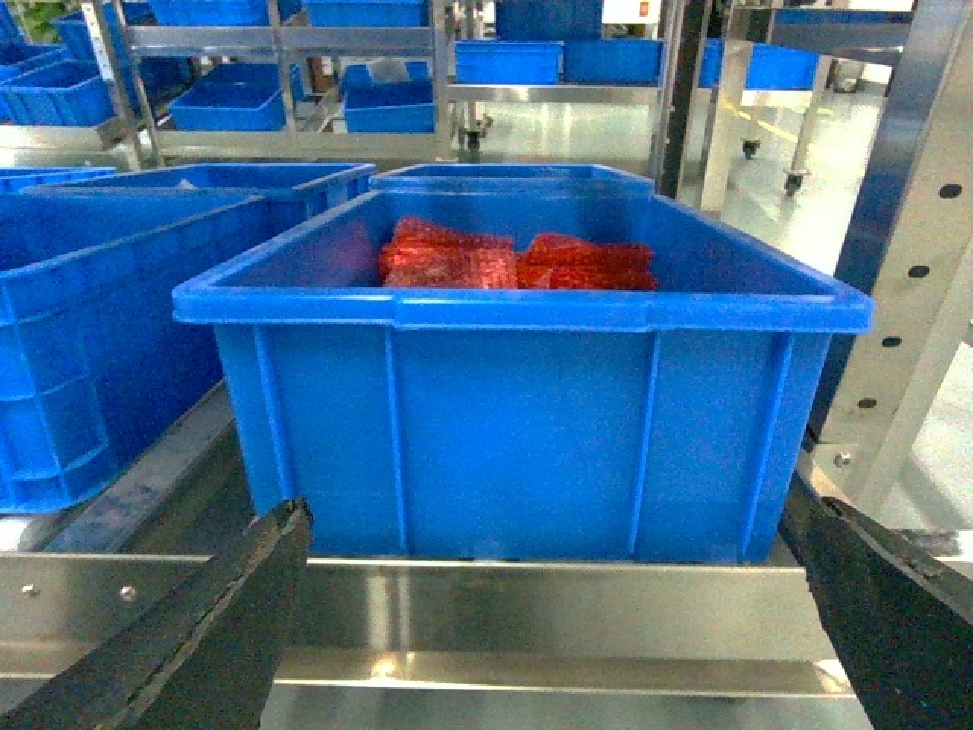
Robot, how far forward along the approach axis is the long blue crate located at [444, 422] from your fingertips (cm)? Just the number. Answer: 19.4
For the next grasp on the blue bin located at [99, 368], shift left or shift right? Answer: left
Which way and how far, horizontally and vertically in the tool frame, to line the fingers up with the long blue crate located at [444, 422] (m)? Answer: 0.040 left, 0.114 down
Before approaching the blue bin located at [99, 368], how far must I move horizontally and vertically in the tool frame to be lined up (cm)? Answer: 28.7 left, 13.4 down
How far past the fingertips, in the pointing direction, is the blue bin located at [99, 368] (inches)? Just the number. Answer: 11.2
